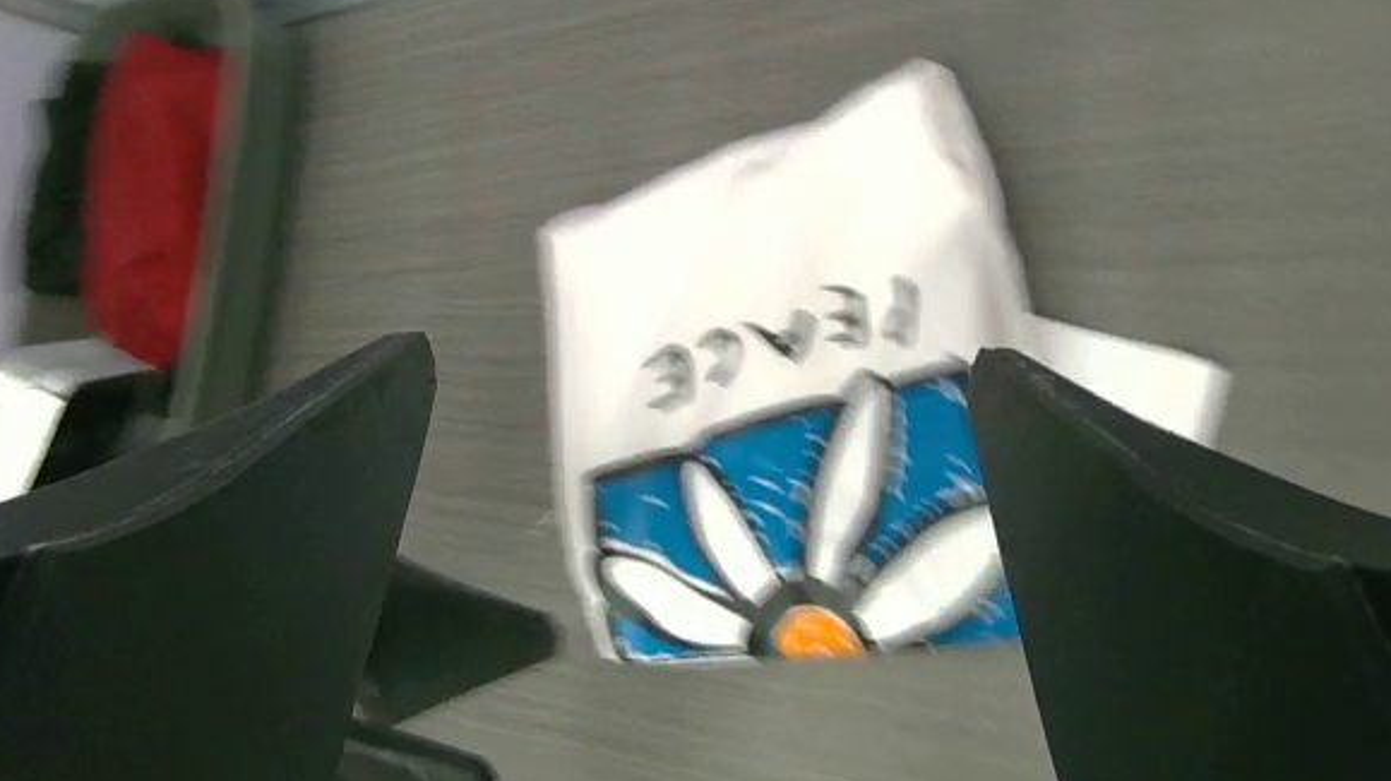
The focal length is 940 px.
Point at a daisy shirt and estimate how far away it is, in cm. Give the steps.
Location: (769, 320)
Endpoints: (749, 140), (969, 644)
Size in pixels = sqrt((969 - 749)^2 + (644 - 140)^2) = 550 px
Actual size: about 23.5 cm
Distance = focal length * actual size / size in pixels = 940 * 23.5 / 550 = 40.2 cm
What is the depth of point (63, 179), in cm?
73.1
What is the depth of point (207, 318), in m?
0.594
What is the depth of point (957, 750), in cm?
37.9
